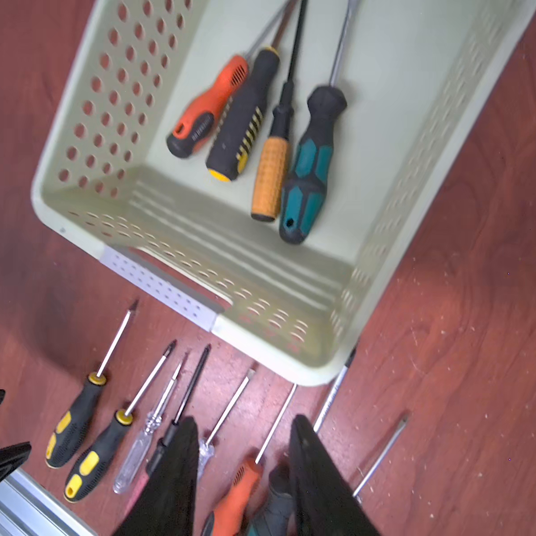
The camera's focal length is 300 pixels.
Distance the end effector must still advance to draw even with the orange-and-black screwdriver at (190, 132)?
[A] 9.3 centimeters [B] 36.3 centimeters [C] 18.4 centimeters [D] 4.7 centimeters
[C] 18.4 centimeters
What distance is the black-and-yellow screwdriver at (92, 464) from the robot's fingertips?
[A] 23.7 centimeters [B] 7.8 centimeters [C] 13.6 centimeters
[A] 23.7 centimeters
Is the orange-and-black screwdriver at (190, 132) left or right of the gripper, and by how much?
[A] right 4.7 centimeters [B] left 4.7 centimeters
[B] left 4.7 centimeters
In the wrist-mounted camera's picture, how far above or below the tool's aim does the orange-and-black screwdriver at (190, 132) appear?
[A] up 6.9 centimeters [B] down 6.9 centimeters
[A] up 6.9 centimeters
